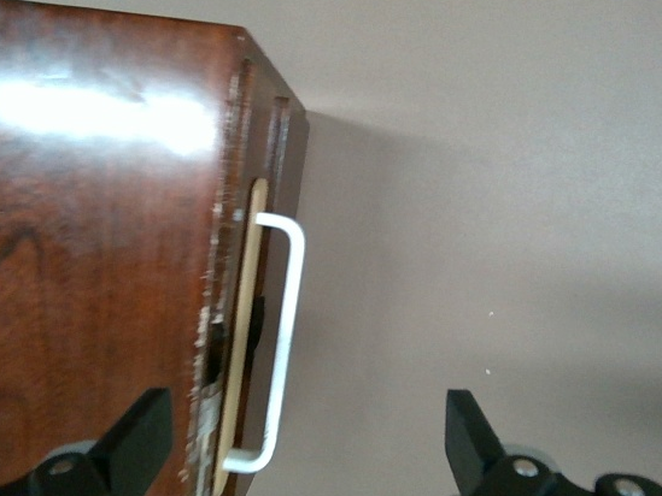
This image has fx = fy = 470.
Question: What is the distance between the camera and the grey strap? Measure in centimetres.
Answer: Grey strap not visible

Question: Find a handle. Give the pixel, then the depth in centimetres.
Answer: (286, 329), 28.9 centimeters

